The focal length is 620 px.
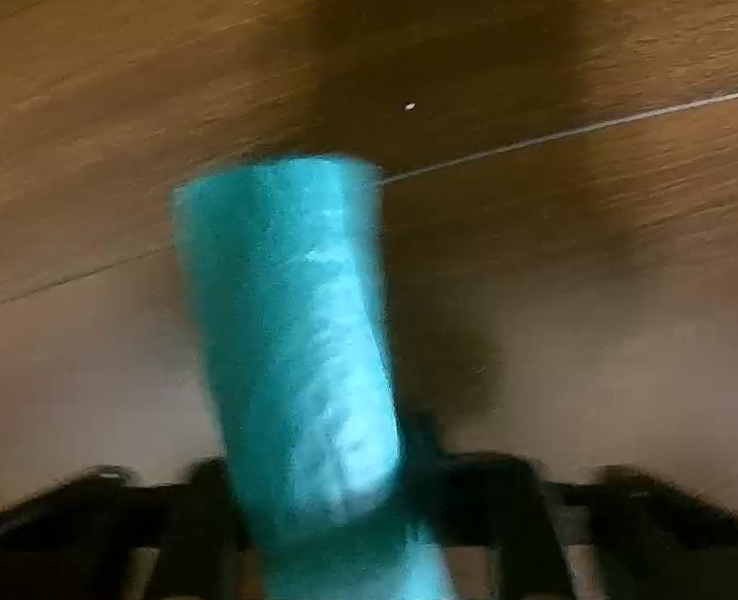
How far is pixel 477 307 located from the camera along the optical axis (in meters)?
0.158

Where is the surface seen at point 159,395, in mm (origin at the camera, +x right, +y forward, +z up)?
(-56, 158, -26)

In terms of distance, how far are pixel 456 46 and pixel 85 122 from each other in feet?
0.327

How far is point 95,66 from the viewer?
0.146 metres

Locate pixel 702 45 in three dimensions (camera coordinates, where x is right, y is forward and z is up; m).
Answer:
(0.095, 0.147, 0.072)

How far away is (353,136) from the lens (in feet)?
0.497

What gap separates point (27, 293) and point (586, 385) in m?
0.154

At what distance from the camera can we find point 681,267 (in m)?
0.154

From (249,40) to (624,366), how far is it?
13.2cm

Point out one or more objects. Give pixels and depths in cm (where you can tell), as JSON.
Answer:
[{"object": "teal wrapper", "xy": [300, 342]}, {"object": "wooden floor", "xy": [38, 76], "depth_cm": 14.5}]

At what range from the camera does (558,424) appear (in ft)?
0.528

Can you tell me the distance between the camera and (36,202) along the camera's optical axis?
14.8 cm

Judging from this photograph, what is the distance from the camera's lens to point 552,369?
0.159 m

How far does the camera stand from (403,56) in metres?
0.149

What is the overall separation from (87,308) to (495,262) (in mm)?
108
